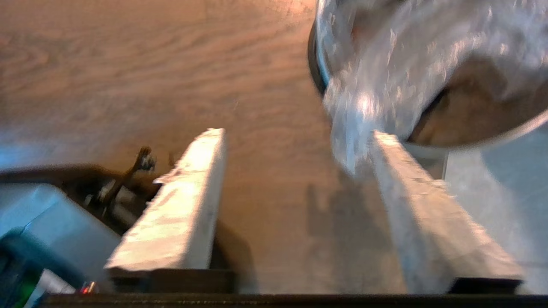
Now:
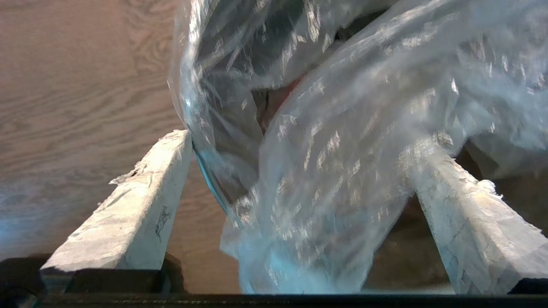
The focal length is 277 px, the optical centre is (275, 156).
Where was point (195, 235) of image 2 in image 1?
[231, 168]
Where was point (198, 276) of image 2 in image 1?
[229, 204]
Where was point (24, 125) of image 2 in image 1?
[100, 51]
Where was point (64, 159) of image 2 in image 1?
[129, 86]
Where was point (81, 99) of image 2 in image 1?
[153, 34]
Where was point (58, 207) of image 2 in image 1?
[116, 128]
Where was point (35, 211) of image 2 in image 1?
[95, 129]
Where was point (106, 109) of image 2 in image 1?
[174, 45]
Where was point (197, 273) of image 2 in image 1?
[227, 202]
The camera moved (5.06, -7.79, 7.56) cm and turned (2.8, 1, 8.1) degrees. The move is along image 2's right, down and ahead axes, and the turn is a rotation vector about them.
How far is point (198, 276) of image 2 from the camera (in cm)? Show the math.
Match in image 1: (229, 204)
Lens distortion: small
With the camera's turn undone = (229, 204) rotated by (-2.8, -1, -8.1) degrees = (232, 225)
Parallax in y = 225 − 276 = -51 px
Pixels from centre = 225 − 156 = 69 px
Depth = (focal length × move down − pixels from centre × move ahead) / parallax = (277 × (-7.79) − 69 × 7.56) / (-51) = (-2157.83 − 521.64) / (-51) = -2679.47 / (-51) = 52.5 cm
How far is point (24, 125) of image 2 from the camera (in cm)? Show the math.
Match in image 1: (100, 51)
Lens distortion: small
With the camera's turn undone = (100, 51) rotated by (-2.8, -1, -8.1) degrees = (84, 91)
Parallax in x = 84 − 24 = 60 px
Pixels from centre = 84 − 275 = -191 px
Depth = (focal length × move right − pixels from centre × move ahead) / parallax = (277 × 5.06 − (-191) × 7.56) / 60 = (1401.62 − (-1443.96)) / 60 = 2845.58 / 60 = 47.4 cm
